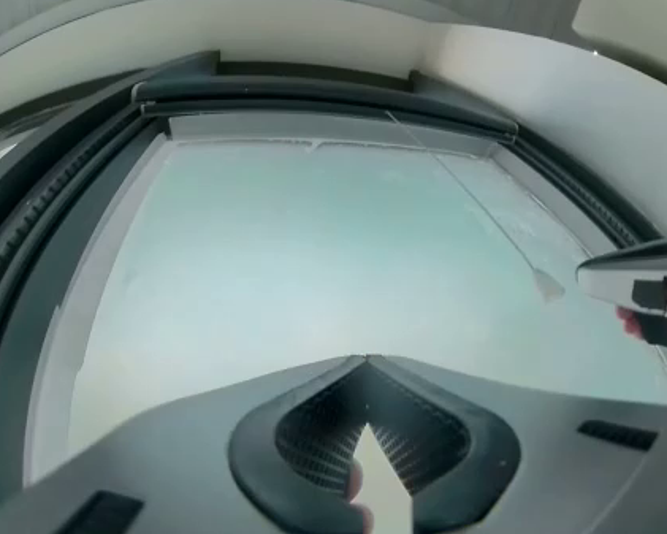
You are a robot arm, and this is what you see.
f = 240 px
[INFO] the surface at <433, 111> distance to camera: 39 centimeters
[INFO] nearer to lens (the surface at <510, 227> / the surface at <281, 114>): The surface at <510, 227>
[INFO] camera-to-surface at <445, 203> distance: 34 centimeters
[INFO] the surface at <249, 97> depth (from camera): 33 centimeters
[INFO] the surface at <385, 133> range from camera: 44 centimeters
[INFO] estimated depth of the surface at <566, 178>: 34 centimeters
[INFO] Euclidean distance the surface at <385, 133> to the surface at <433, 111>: 11 centimeters
